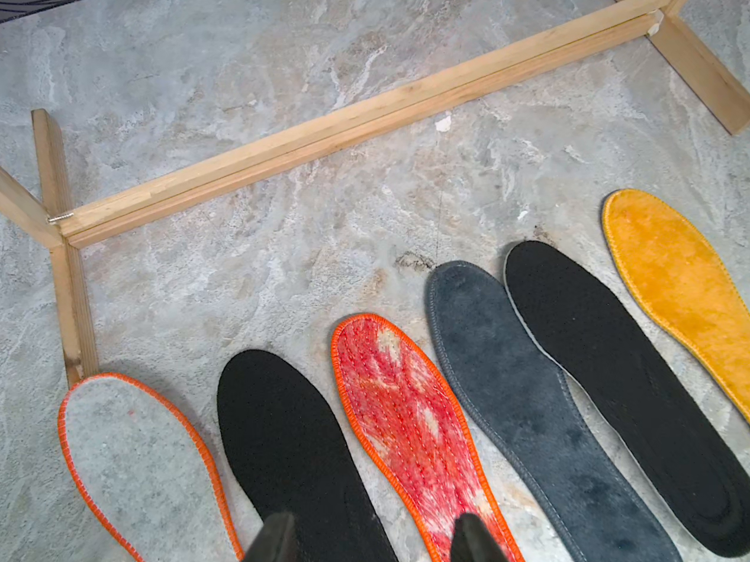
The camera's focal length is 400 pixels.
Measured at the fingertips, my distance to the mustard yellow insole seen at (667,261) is 33.9 cm.
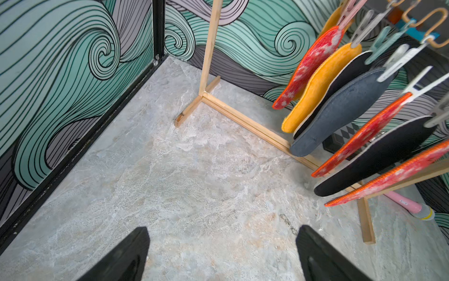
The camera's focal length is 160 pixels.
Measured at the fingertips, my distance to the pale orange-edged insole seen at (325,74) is 38.4 cm.
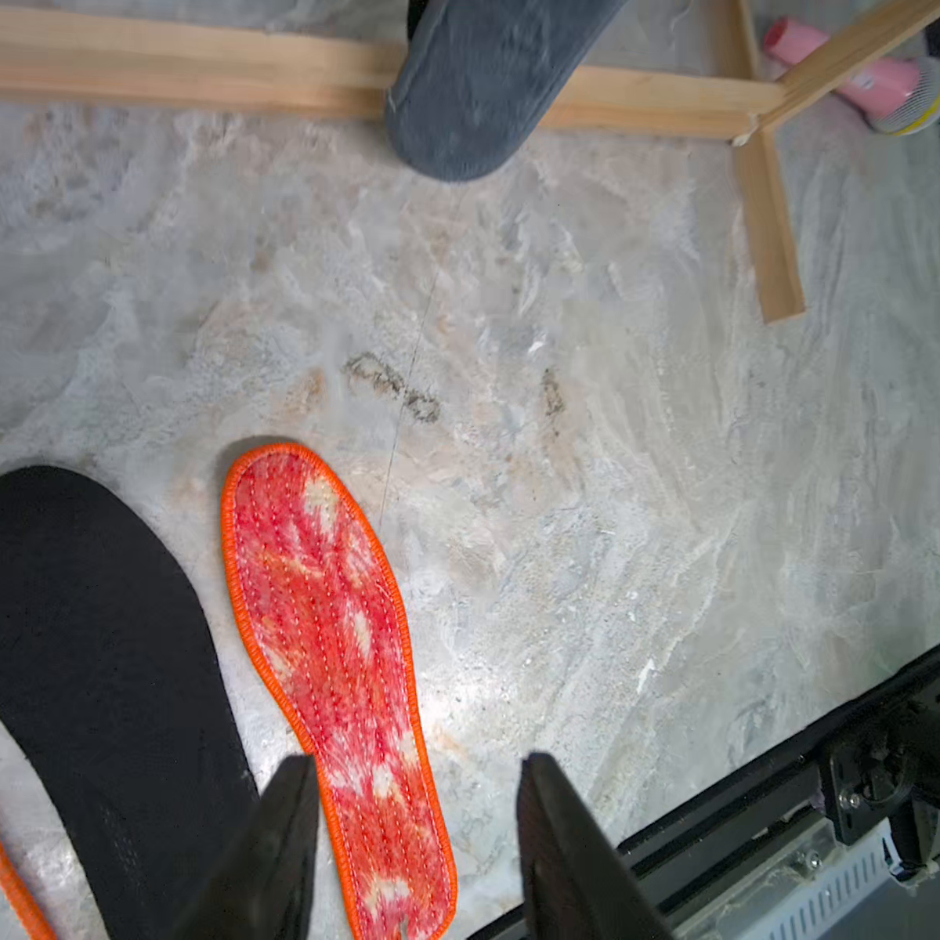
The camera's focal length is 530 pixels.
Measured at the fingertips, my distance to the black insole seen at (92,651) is 17.7 cm.
